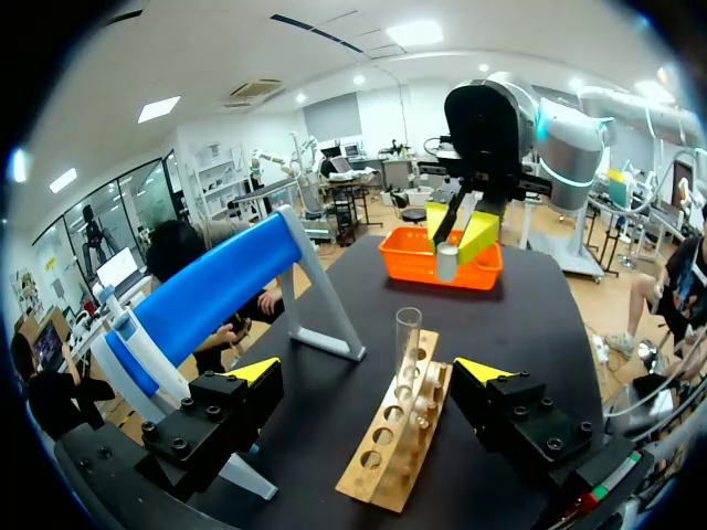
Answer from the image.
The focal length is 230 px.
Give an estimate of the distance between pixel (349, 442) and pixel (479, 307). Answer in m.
0.37m
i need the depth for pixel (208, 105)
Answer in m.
2.51m
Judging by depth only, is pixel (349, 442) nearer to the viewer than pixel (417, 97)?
Yes
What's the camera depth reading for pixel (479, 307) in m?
0.46m
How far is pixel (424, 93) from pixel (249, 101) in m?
3.53m
